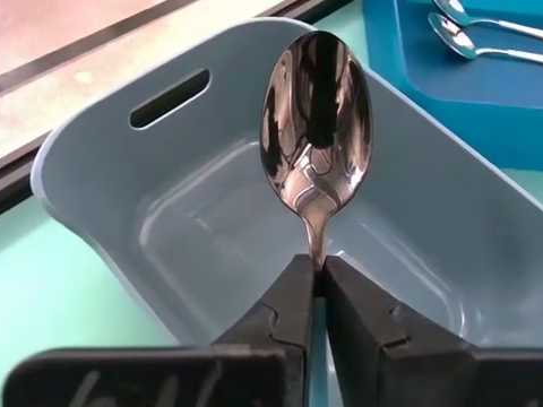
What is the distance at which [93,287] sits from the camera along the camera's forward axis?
7.63 inches

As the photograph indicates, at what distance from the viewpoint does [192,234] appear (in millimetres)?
205

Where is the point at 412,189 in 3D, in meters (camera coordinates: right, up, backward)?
(0.072, 0.007, -0.184)

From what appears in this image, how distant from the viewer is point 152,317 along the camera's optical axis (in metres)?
0.14

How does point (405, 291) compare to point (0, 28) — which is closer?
point (405, 291)

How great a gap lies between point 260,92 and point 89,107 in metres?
0.09

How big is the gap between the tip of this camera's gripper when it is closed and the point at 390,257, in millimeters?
113

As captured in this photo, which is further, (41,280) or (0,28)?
(0,28)

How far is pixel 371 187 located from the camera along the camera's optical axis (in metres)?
0.21

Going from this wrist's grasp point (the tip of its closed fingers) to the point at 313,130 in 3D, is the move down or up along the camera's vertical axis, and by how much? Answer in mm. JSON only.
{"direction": "up", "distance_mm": 41}

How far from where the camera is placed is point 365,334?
0.07 m

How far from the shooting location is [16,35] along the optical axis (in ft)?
3.63

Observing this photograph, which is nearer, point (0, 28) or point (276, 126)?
point (276, 126)

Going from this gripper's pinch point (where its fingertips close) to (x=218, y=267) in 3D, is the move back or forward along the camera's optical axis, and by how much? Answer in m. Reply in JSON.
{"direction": "forward", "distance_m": 0.090}

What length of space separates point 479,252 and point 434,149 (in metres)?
0.06

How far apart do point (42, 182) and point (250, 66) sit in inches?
4.43

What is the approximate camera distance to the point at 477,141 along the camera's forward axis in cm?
21.7

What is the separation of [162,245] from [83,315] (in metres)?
0.05

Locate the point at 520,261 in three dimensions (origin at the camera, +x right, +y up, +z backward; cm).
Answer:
(11.1, -2.6, -15.7)

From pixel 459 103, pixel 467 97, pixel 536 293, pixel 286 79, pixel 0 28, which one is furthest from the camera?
pixel 0 28

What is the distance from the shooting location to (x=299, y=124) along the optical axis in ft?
0.34

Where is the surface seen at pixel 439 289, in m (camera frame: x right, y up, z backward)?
(0.094, -0.048, -0.200)

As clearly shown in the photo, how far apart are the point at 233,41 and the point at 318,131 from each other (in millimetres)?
99

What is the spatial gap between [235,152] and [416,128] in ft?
0.36

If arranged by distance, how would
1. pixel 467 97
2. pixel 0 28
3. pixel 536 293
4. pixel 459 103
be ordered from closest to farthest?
pixel 536 293 → pixel 459 103 → pixel 467 97 → pixel 0 28

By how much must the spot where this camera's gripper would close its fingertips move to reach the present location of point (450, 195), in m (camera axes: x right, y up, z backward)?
(0.070, 0.024, -0.059)

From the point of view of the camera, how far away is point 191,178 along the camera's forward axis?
0.22 m
